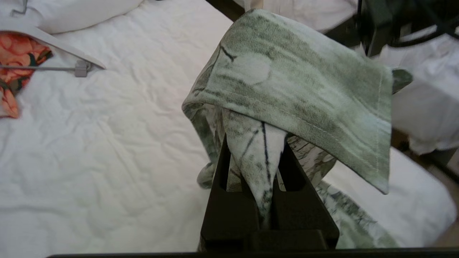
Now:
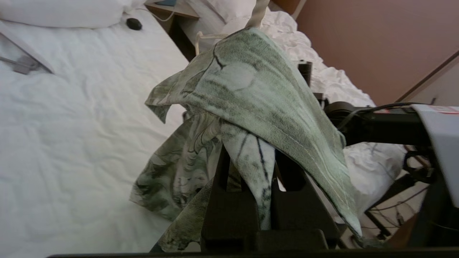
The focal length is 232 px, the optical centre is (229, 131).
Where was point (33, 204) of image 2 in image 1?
[122, 186]
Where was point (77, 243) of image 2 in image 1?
[164, 212]
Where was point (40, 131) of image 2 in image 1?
[109, 123]
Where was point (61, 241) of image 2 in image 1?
[151, 213]
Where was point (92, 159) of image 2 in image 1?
[157, 138]
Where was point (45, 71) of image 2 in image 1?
[98, 69]
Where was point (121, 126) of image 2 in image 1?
[173, 100]
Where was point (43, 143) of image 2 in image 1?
[114, 133]
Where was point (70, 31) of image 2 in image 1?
[107, 23]
